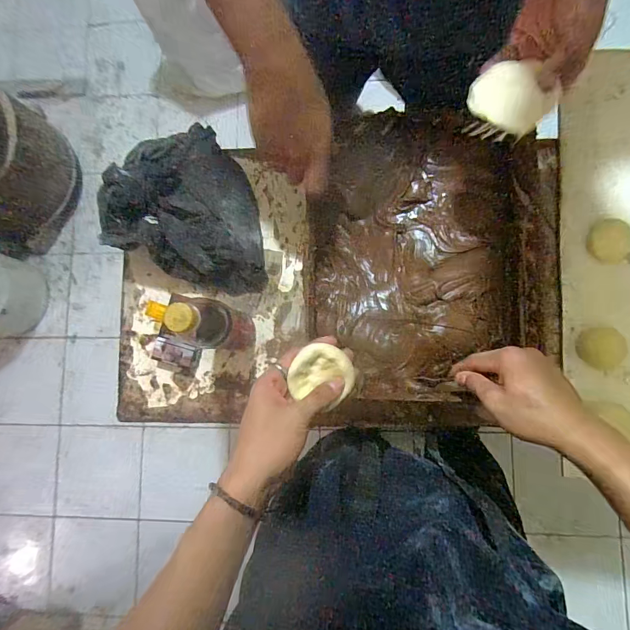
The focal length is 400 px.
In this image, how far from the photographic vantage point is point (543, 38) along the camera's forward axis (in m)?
0.40

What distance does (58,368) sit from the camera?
1.58 meters

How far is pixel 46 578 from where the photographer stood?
1473 mm

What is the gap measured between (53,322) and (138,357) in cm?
125.7

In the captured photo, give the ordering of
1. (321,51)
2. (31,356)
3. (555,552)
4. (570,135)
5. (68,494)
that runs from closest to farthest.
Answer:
(321,51)
(570,135)
(555,552)
(68,494)
(31,356)

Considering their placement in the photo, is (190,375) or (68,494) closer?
(190,375)

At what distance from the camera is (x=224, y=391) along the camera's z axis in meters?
0.57

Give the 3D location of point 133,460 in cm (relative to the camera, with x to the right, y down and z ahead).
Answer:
(-65.0, 52.2, 144.7)

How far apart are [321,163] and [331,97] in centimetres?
14.6

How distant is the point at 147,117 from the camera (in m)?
1.66

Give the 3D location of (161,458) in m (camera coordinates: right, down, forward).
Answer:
(-0.562, 0.525, 1.477)

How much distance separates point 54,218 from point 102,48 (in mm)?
770

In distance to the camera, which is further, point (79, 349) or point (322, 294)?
point (79, 349)

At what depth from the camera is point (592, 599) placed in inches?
48.49

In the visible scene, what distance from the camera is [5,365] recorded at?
5.379 feet

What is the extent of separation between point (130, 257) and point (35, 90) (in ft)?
5.39

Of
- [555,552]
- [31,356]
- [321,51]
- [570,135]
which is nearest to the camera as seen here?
[321,51]

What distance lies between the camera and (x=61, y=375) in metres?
1.60

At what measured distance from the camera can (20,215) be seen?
1432 mm

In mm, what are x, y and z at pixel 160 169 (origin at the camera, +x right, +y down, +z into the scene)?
(-220, -207, 575)

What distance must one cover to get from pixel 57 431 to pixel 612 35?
2654 mm

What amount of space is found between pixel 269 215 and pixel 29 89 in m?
1.76

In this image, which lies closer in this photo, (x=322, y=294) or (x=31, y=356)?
(x=322, y=294)
